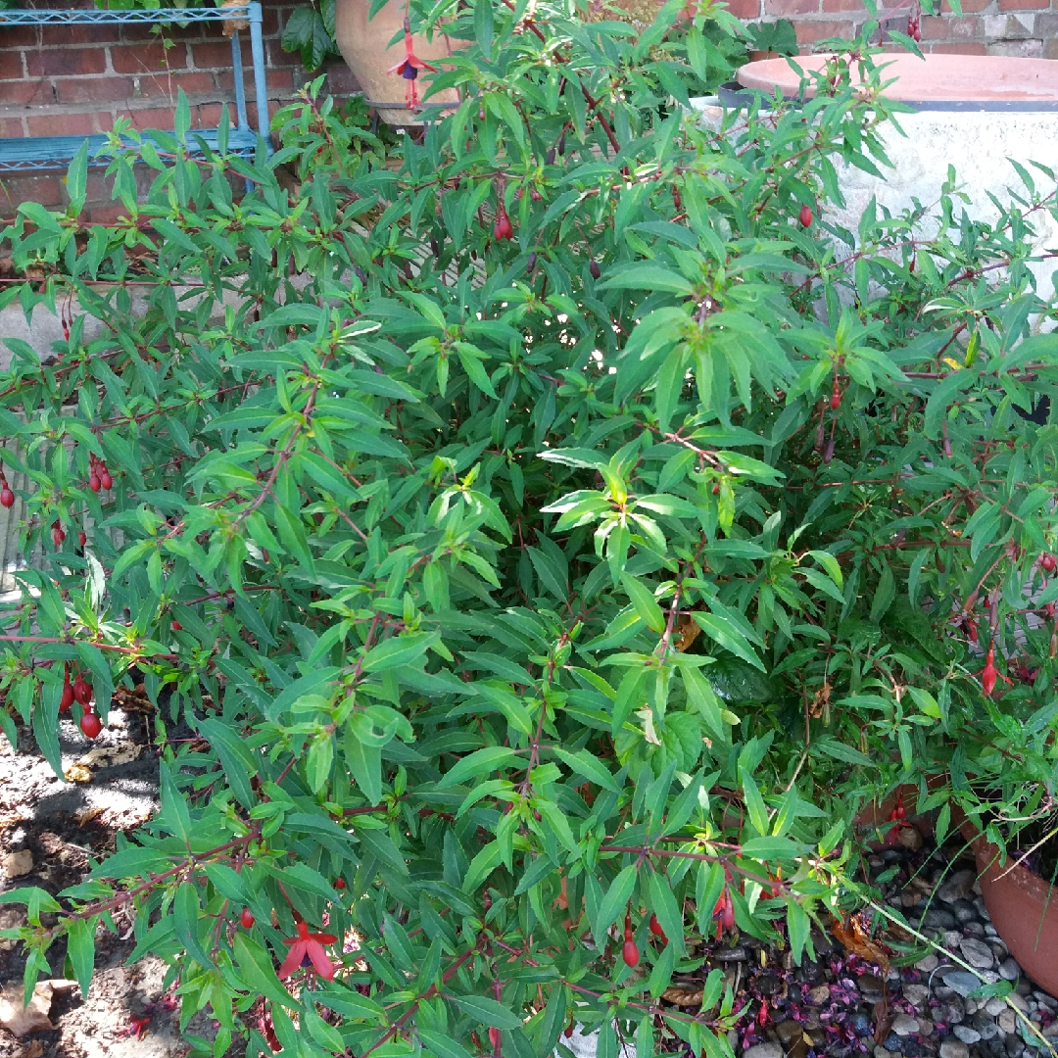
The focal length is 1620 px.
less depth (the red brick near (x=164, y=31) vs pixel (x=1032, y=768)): pixel (x=1032, y=768)
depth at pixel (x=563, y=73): 1.70 m
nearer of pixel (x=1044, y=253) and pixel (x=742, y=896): pixel (x=742, y=896)
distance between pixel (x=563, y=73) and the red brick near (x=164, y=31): 2.08 m
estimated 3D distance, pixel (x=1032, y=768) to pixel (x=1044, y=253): 0.77 m
